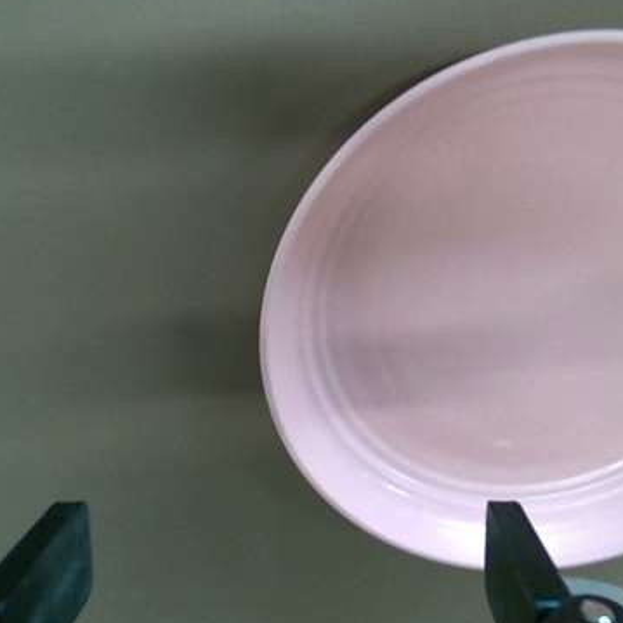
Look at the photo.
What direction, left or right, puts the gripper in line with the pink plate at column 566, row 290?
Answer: right
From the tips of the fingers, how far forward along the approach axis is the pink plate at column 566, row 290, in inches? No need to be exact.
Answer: 3 in
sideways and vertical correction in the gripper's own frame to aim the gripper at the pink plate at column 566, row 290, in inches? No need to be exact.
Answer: 4 in to the right; 2 in up
